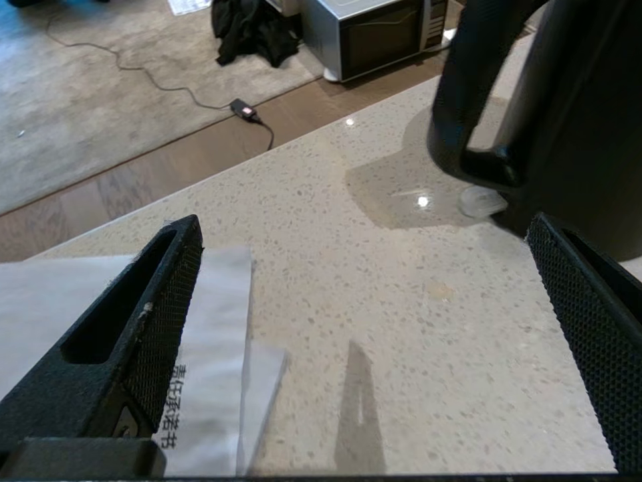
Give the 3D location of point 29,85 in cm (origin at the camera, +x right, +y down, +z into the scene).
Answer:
(-123.9, -66.0, 182.9)

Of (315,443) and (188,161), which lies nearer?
(315,443)

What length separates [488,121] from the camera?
1.182 feet

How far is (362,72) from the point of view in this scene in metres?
1.719

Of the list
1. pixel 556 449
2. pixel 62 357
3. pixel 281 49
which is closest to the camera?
pixel 62 357

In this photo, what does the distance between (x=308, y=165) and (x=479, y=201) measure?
0.136 metres

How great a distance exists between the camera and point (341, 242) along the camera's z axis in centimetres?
30.8

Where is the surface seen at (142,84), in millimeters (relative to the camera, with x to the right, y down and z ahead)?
(-744, -653, 1794)

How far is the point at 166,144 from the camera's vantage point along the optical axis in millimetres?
1596

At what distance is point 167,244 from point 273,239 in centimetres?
20.6

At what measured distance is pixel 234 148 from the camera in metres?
1.568

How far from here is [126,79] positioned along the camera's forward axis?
1.816 metres

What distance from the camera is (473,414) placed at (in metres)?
0.234

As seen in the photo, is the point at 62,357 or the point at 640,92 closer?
the point at 62,357

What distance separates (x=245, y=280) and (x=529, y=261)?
193 mm

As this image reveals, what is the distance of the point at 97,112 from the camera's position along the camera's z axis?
1.711 m

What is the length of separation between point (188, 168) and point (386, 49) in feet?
2.938

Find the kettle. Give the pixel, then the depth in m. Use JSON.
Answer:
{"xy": [621, 114], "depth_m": 0.200}
